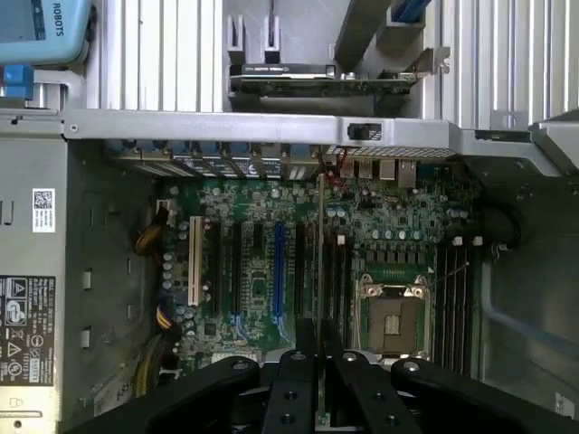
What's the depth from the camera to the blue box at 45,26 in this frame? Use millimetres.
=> ~336mm
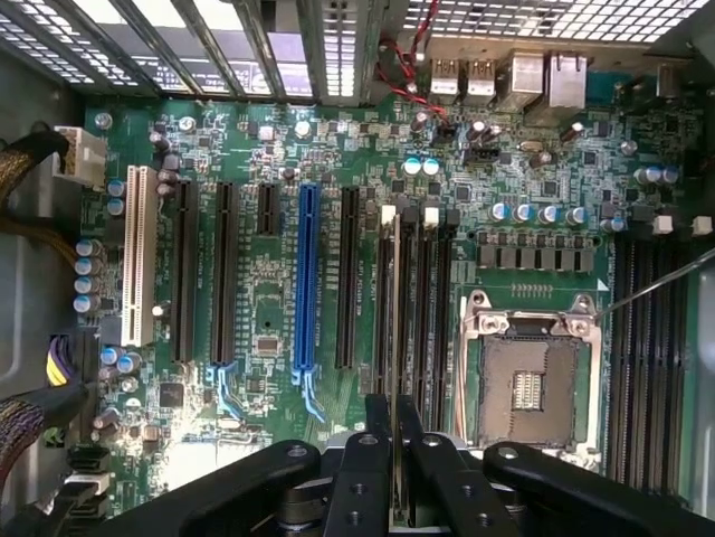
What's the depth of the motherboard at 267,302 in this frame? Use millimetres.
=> ~223mm
